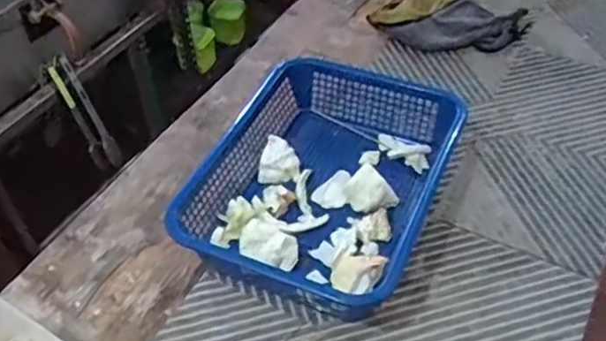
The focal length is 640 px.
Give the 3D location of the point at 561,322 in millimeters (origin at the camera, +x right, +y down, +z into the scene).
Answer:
(279, 164, 693)

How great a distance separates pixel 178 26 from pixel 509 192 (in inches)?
41.10

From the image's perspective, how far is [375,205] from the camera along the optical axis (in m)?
0.759

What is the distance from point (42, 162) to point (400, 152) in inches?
36.67

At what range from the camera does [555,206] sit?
79.5 centimetres

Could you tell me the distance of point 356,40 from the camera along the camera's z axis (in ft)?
3.350

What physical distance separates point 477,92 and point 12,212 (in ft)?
3.583

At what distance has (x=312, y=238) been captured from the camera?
2.518 feet

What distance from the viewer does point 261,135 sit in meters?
0.823

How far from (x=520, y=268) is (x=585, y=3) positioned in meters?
0.563

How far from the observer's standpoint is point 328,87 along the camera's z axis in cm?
86.3

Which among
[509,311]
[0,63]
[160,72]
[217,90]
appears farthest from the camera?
[160,72]

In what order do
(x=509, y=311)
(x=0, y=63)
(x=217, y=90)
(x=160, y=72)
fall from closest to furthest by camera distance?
(x=509, y=311), (x=217, y=90), (x=0, y=63), (x=160, y=72)

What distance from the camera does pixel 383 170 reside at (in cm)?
84.0

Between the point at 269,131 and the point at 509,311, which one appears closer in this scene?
the point at 509,311

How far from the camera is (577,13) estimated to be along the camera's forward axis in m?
1.058

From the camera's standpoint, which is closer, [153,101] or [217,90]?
[217,90]

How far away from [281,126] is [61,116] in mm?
734

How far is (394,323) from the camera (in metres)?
0.691

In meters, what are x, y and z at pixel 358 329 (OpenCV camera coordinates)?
(0.059, 0.170, 0.685)

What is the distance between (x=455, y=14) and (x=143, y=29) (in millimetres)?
838

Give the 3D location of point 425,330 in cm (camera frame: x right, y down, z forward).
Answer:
(13.1, 17.2, 68.7)

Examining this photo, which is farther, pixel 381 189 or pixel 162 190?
pixel 162 190
